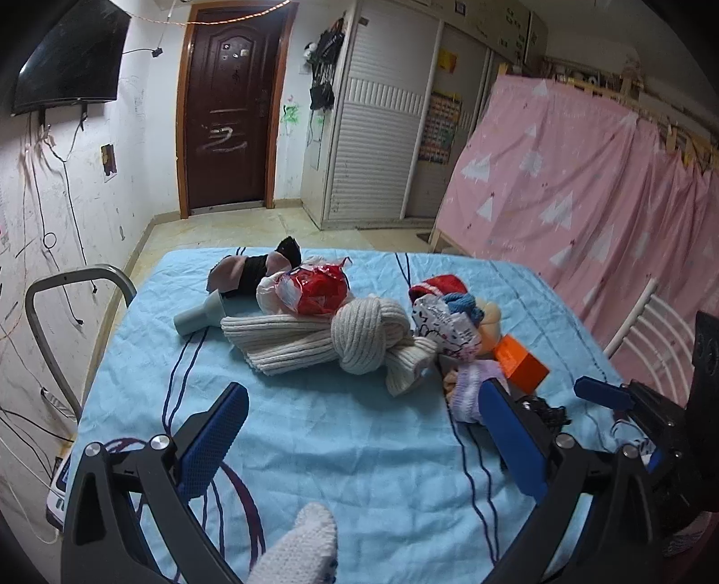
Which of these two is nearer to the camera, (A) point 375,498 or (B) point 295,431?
(A) point 375,498

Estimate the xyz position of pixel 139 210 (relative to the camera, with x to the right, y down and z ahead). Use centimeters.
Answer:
(-171.9, -66.9, 159.3)

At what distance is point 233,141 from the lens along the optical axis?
2.00 meters

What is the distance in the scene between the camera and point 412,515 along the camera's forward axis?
119 millimetres

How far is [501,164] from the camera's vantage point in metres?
1.41

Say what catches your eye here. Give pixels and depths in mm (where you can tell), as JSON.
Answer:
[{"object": "knotted cream scarf", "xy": [341, 341], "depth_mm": 179}, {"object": "pink curtain", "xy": [585, 179]}, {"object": "grey nozzle", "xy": [197, 314], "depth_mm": 202}, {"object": "patterned white wrapper", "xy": [445, 327], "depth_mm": 191}, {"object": "white chair", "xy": [648, 327]}]

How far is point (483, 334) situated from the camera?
239mm

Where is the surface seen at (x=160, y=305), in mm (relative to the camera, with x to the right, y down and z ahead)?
(-199, 10, 225)

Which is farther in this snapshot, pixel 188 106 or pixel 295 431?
pixel 188 106

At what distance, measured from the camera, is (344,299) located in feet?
0.65

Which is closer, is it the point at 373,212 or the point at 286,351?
the point at 286,351

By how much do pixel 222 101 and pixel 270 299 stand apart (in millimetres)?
2495

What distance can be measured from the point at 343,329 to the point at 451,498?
0.433 ft

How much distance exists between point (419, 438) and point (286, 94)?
2.57 metres

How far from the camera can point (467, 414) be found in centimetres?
16.6

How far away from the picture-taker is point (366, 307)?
7.31 inches

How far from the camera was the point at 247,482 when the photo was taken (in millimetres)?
121

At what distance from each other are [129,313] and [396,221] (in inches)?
93.93
